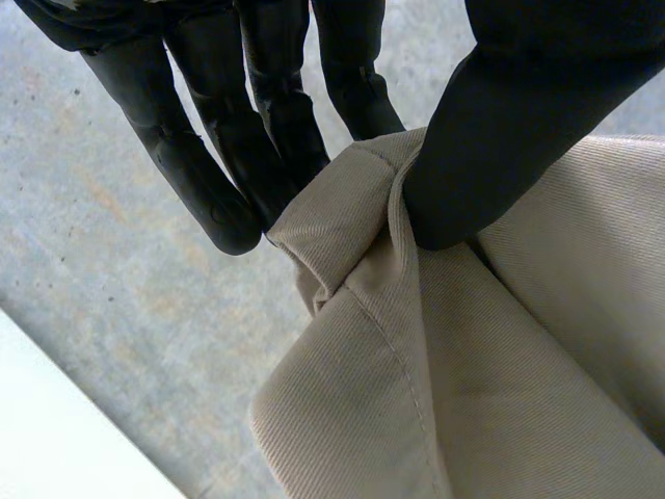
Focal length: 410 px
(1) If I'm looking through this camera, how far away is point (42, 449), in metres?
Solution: 0.550 metres, roughly.
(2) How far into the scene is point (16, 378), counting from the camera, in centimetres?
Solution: Around 58.4 centimetres.
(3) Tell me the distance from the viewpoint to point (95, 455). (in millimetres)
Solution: Maybe 595 millimetres.
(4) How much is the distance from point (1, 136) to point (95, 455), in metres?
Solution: Looks like 0.504 metres.
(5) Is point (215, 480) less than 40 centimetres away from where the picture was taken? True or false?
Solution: false
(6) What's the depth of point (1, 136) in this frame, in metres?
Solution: 0.622 metres, roughly.
